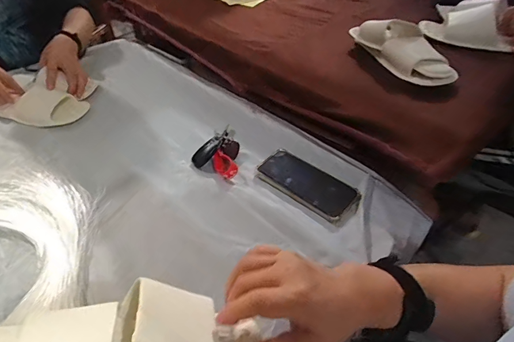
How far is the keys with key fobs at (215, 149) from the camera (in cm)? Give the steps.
Opposite edges: (196, 168), (234, 139)
Real size parallel to the image plane ≈ 8.6 cm
Size in the image = √((234 - 196)² + (168 - 139)²) = 48 px
Focal length ≈ 350 px
Distance = focal length · real size / size in the image = 350 · 8.6 / 48 = 62.7 cm
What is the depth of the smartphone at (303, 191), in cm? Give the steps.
Opposite edges: (265, 159), (354, 214)
Real size parallel to the image plane ≈ 17.3 cm
Size in the image = √((354 - 265)² + (214 - 159)²) = 105 px
Distance = focal length · real size / size in the image = 350 · 17.3 / 105 = 57.7 cm
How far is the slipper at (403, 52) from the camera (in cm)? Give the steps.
Opposite edges: (369, 20), (444, 85)
Real size parallel to the image plane ≈ 19.2 cm
Size in the image = √((444 - 369)² + (85 - 20)²) = 99 px
Distance = focal length · real size / size in the image = 350 · 19.2 / 99 = 67.9 cm
